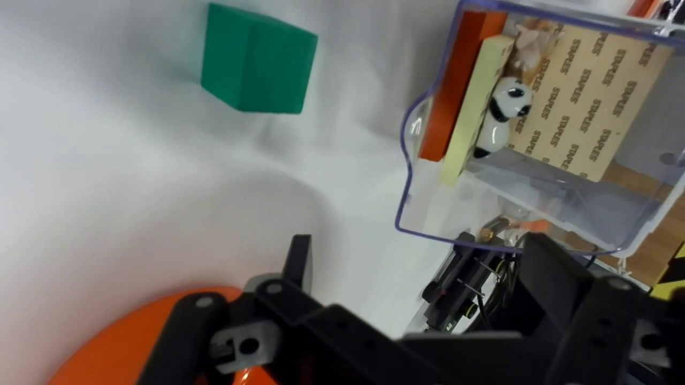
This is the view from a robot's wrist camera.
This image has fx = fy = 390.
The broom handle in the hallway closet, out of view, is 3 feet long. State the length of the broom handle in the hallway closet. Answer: 3 feet
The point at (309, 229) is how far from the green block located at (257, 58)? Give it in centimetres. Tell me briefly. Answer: 13.1 cm
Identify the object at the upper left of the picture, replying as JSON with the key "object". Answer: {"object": "green block"}
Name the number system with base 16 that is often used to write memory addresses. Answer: Hexadecimal
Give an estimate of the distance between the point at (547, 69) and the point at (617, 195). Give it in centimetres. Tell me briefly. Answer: Best guess: 8.4 cm.
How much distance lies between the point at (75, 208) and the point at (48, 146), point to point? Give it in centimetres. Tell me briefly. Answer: Somewhere around 2.6 cm.
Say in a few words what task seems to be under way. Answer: Possibly sorting or picking up tabletop objects
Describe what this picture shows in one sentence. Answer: A black gripper hovers over a white surface with a green block and an orange rounded object, beside a clear plastic bin holding a panda figurine, a Staples-printed pad and other items.
